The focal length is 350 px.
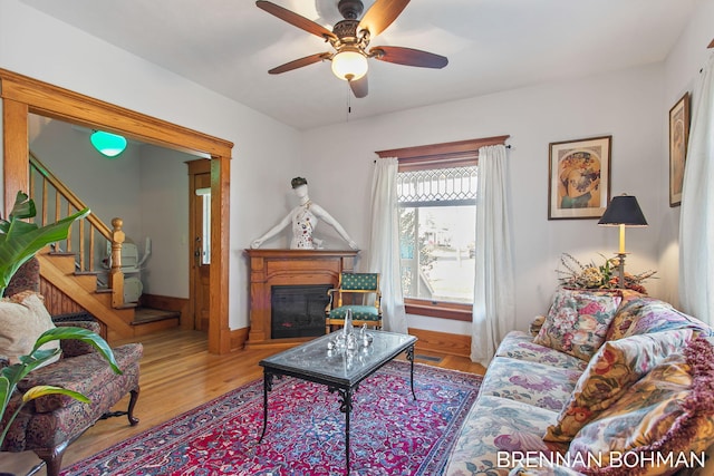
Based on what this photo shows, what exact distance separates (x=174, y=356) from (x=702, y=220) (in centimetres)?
446

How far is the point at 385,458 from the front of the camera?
1.98 meters

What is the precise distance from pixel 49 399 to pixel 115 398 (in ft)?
1.63

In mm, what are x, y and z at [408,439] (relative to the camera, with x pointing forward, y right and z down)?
(2168, 319, 1241)

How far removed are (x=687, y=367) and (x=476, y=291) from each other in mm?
2687

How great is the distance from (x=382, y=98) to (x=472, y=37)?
1.32 m

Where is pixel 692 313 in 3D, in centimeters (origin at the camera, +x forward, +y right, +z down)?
(198, 188, 43)

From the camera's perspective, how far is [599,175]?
3.24m

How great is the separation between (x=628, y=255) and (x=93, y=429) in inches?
170

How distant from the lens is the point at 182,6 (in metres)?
2.35

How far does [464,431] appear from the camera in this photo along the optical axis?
4.92 feet

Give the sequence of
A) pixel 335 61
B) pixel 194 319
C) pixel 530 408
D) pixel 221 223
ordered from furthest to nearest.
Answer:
pixel 194 319 → pixel 221 223 → pixel 335 61 → pixel 530 408

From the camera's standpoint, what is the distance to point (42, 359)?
4.52ft

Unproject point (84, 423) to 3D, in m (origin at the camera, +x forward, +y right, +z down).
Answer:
(1.88, -1.46, 0.99)

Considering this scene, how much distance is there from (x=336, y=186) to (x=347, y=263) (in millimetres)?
1046

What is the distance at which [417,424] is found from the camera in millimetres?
2346

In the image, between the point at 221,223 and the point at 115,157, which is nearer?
the point at 221,223

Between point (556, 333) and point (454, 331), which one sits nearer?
point (556, 333)

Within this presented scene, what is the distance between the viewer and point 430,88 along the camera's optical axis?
360 cm

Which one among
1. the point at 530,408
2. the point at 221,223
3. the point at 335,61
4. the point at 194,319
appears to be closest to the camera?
the point at 530,408

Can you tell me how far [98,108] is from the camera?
2814mm

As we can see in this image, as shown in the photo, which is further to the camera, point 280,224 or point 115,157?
point 115,157

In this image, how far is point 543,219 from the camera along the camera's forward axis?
3.49 metres
